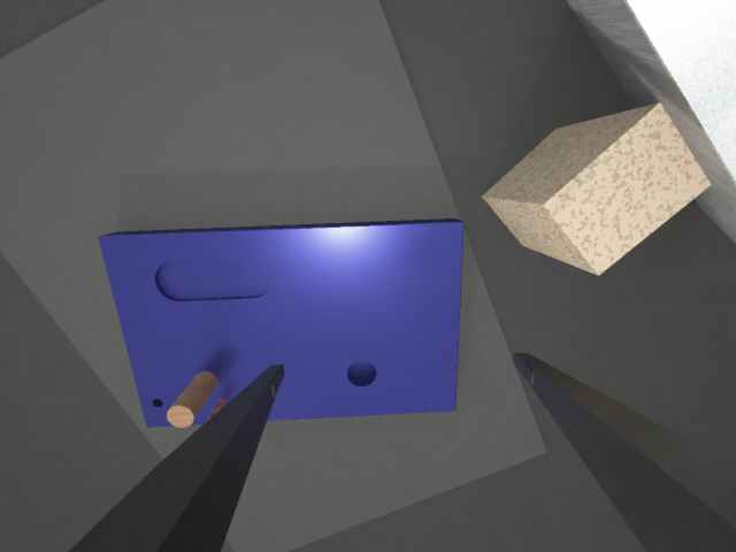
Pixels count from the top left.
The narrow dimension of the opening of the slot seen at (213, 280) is 26 millimeters.
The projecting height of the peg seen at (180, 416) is 36 millimeters.
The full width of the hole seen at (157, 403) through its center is 7 millimeters.
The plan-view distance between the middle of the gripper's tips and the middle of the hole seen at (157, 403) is 170 millimeters.
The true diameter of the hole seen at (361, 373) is 20 millimeters.
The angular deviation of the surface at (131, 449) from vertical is 90°.
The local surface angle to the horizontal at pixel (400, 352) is 0°.
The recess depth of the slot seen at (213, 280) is 4 millimeters.
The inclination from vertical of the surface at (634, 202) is 90°.
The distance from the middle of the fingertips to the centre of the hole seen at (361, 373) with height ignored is 56 millimeters.
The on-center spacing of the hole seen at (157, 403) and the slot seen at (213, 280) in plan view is 100 millimeters.
